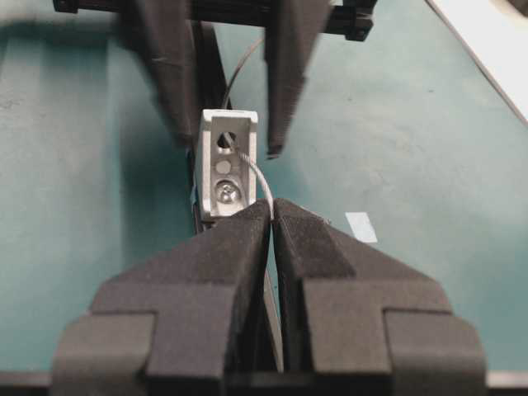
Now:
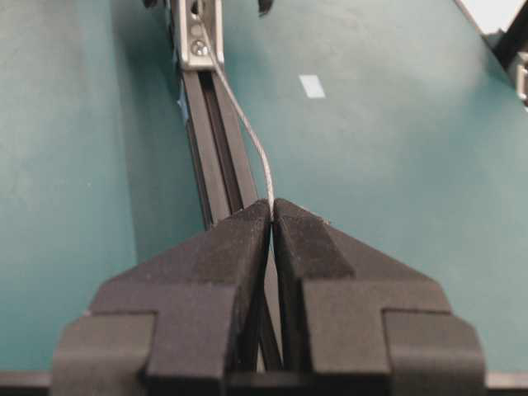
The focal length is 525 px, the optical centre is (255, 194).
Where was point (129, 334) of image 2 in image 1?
on the gripper
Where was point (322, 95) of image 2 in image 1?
[372, 237]
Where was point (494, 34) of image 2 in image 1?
out of view
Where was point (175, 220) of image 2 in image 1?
out of view
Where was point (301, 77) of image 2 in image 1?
[348, 215]
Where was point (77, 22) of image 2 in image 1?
[81, 140]
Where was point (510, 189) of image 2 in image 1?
out of view
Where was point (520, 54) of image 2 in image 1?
out of view
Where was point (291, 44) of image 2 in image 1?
[334, 170]
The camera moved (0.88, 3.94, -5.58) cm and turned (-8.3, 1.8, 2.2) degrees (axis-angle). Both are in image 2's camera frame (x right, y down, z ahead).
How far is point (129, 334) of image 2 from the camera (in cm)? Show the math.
In image 1: it moves with the camera, so can't triangulate
Estimated depth ≈ 5.9 cm
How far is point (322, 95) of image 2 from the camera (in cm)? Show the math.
In image 1: (372, 237)
Lens distortion: small
Without the rotation = (372, 237) rotated by (8.3, -1.8, -2.2) degrees = (355, 157)
Shift in y = 157 − 95 = 62 px
Pixels from centre = 157 − 194 = -37 px
Depth = (focal length × move down − pixels from centre × move ahead) / shift = (525 × 3.94 − (-37) × (-5.58)) / 62 = (2068.5 − 206.46) / 62 = 1862.04 / 62 = 30.0 cm
